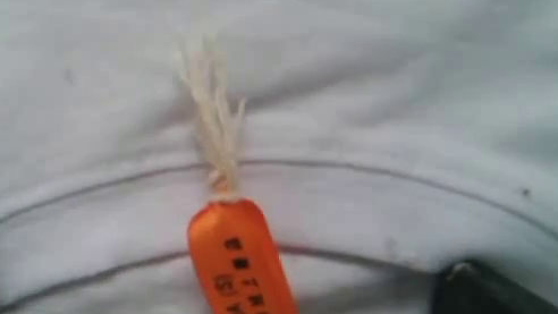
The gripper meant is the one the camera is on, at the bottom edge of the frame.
Find: distance between gripper tips and the orange tag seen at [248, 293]. Use metres. No need to be exact.
=> 0.02 metres
